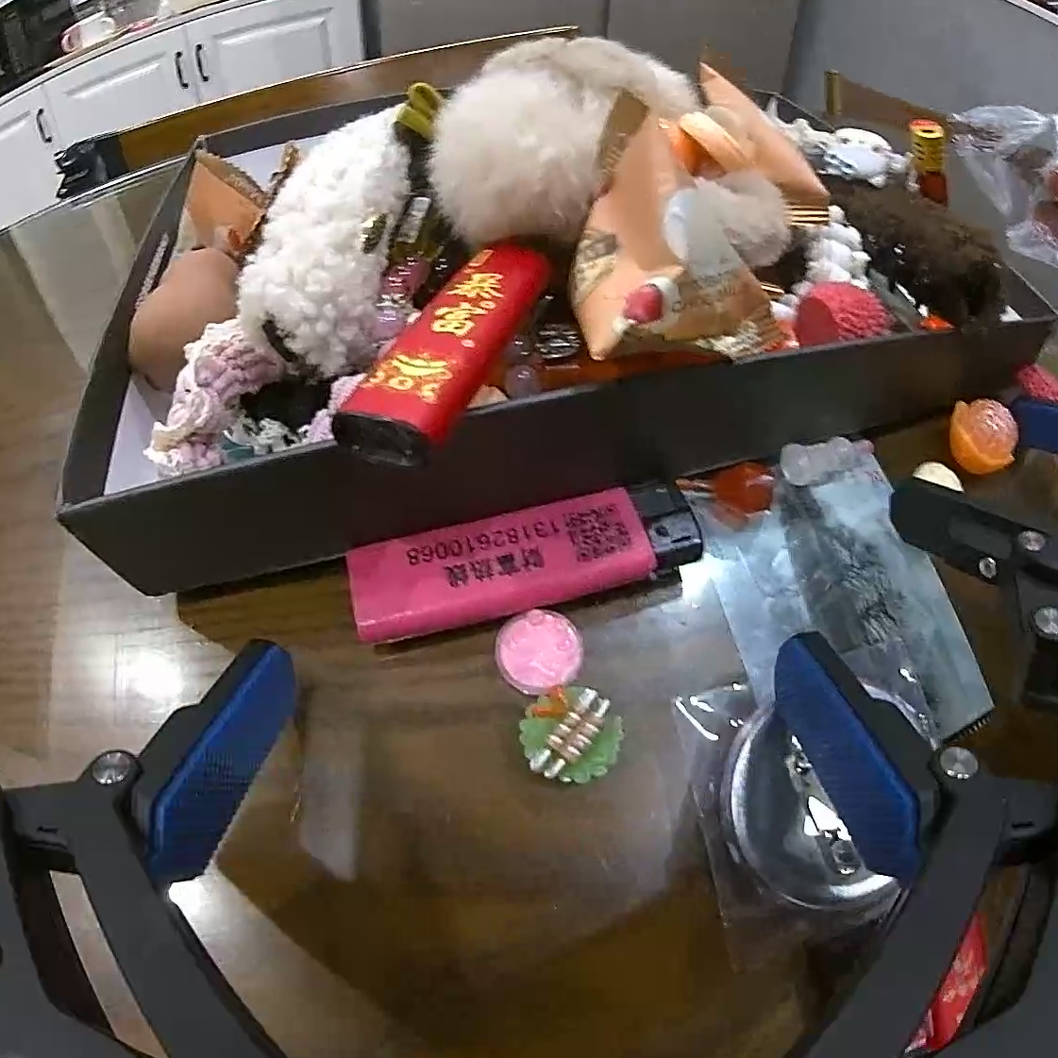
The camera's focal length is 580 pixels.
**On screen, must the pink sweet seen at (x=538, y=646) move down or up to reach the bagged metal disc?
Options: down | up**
down

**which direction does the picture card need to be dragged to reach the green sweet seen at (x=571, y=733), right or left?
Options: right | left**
left

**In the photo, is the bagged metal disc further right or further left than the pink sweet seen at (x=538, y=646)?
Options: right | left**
right

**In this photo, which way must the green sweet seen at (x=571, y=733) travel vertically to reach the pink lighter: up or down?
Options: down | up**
up

